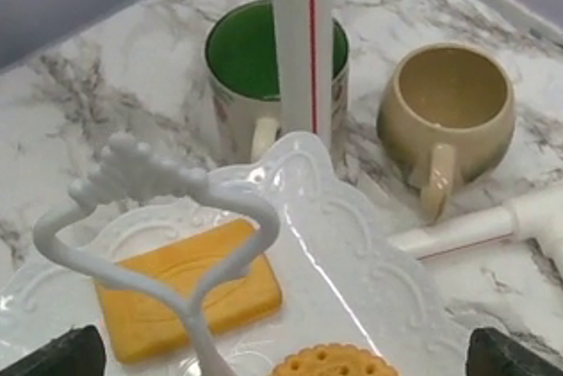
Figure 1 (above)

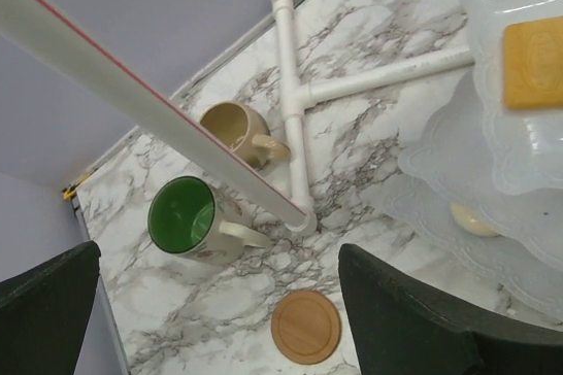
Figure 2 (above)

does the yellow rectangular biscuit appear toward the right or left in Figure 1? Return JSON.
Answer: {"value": "left"}
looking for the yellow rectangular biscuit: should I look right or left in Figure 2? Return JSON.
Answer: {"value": "right"}
